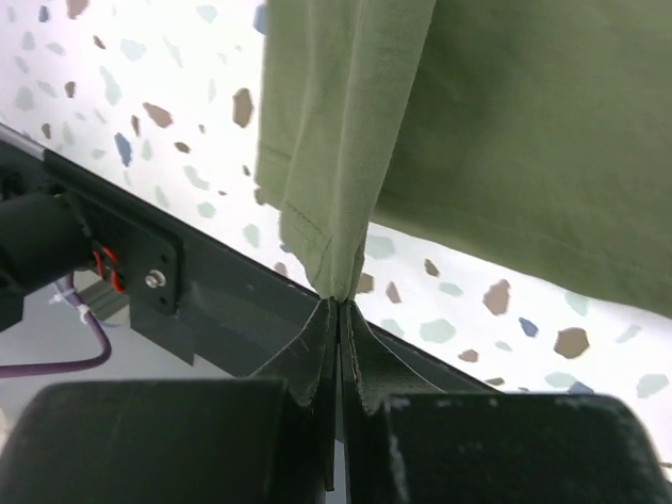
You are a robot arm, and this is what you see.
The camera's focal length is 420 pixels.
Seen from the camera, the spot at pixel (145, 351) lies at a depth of 366 millimetres.
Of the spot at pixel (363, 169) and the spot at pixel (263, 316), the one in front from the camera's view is the spot at pixel (363, 169).
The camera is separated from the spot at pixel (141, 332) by 353 millimetres.
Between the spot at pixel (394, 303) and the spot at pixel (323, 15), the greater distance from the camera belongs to the spot at pixel (394, 303).
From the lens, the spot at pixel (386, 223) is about 210 millimetres away.
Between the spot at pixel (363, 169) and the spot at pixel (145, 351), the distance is 303 millimetres.
